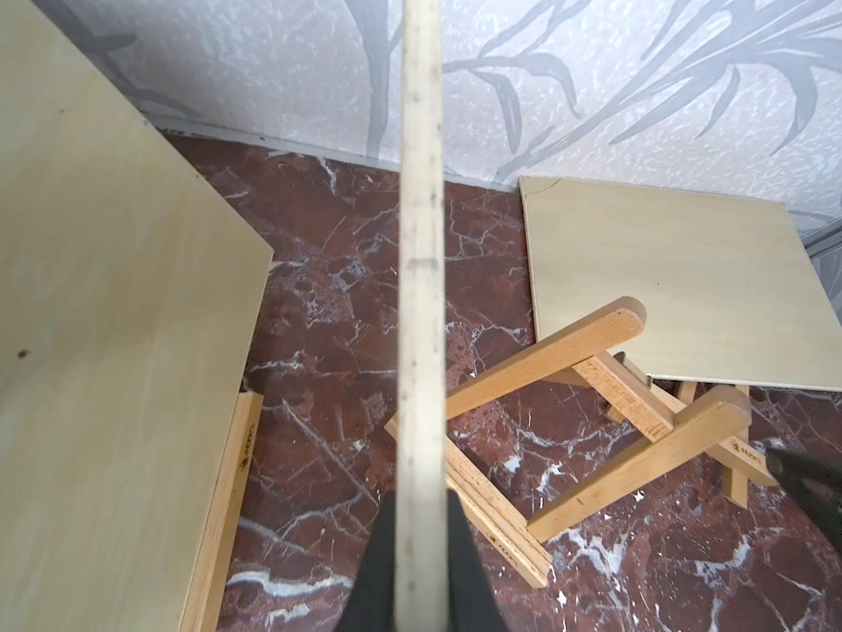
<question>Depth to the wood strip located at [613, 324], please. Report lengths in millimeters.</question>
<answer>224 millimeters.</answer>
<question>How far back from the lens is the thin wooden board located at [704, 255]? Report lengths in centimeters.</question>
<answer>55.3 centimeters.</answer>
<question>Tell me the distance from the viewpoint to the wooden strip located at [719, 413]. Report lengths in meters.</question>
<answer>0.206 meters.</answer>
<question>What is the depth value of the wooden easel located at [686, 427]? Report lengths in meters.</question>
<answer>0.215 meters.</answer>
